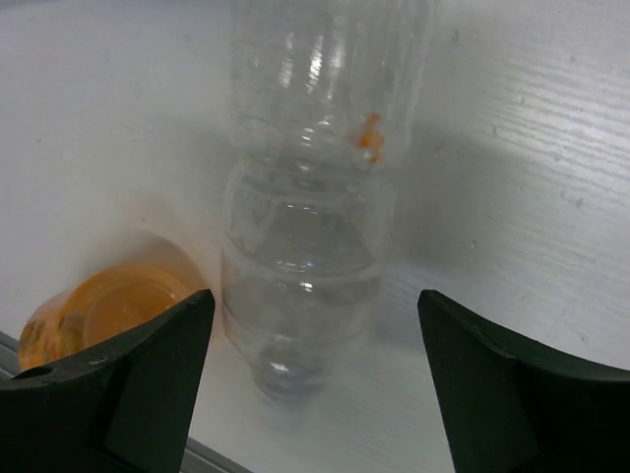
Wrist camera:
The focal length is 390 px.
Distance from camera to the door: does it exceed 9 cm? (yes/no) I can't find the door in this picture.
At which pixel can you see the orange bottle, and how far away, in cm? (x=104, y=315), 16 cm
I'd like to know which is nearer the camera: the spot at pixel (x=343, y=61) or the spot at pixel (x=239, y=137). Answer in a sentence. The spot at pixel (x=343, y=61) is closer to the camera.
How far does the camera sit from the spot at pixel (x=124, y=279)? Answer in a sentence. That's 17 cm.
